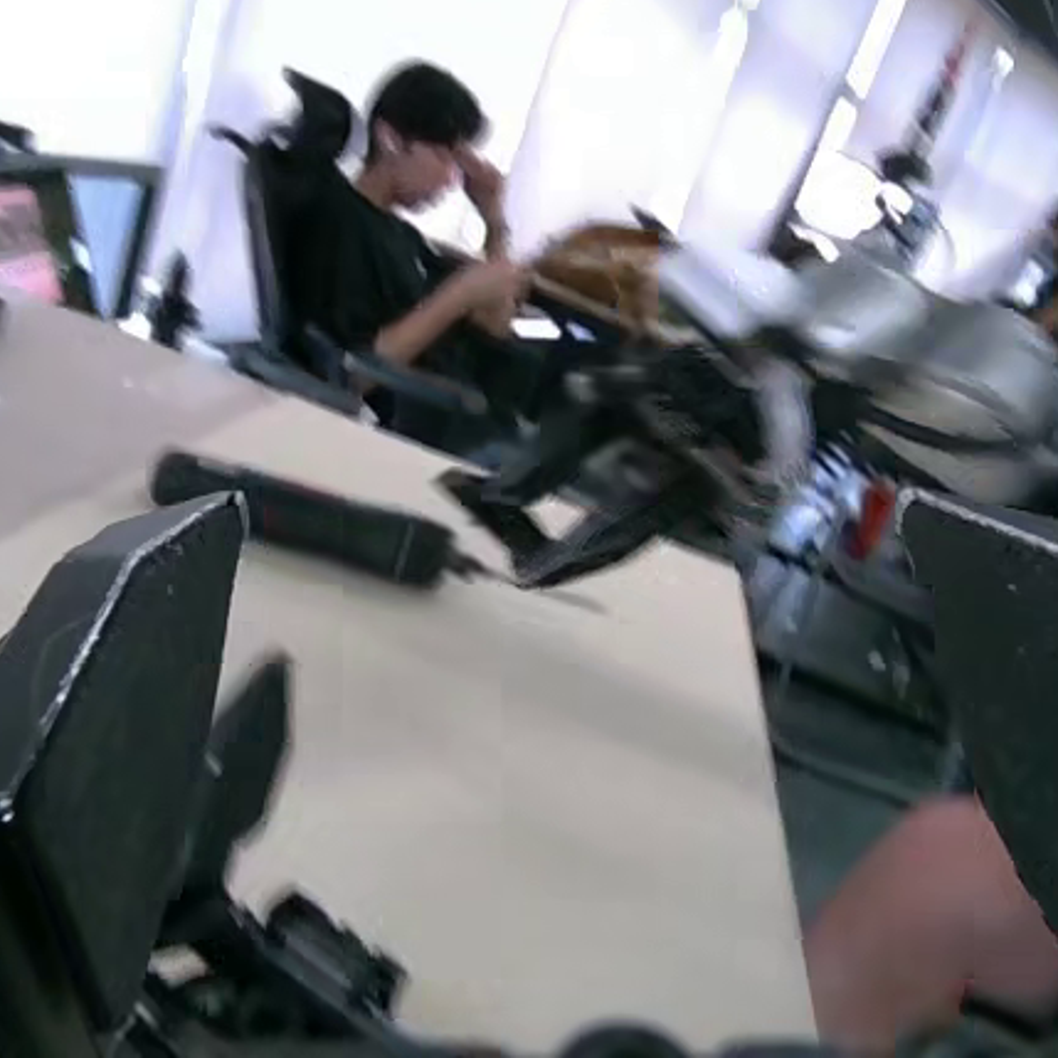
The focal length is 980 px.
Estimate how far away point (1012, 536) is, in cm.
8.2
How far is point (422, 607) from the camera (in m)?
0.54
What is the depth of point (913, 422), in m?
0.38
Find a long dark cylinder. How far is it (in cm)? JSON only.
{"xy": [307, 516], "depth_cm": 54.4}
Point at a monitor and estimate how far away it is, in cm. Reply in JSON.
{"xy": [20, 233], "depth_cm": 98.2}
